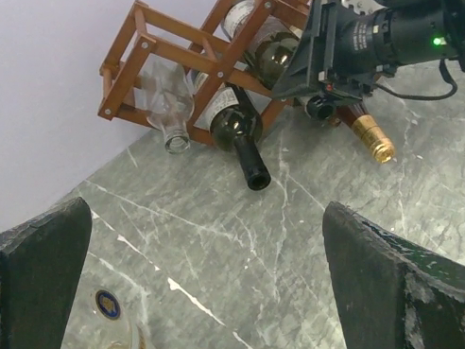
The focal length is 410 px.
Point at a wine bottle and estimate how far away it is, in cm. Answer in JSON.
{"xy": [230, 117], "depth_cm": 55.2}
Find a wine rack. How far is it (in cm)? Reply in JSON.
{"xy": [210, 56], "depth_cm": 55.5}
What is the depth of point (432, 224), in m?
0.472
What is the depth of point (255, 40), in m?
0.529
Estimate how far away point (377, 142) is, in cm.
49.8
